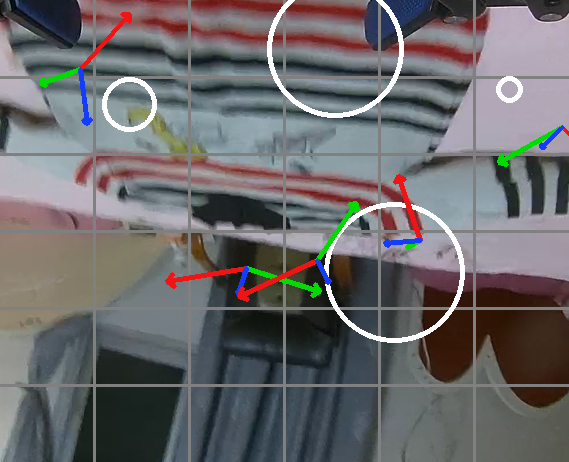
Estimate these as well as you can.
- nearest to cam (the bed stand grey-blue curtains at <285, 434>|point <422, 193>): point <422, 193>
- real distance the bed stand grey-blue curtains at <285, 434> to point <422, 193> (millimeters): 1405
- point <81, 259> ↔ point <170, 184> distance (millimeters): 1521
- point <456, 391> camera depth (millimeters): 1734
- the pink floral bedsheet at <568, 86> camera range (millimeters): 332
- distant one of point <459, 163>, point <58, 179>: point <58, 179>
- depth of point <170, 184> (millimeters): 611
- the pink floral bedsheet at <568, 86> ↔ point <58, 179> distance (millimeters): 738
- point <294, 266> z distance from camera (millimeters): 1639
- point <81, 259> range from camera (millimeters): 1896
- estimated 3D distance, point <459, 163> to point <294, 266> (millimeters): 1197
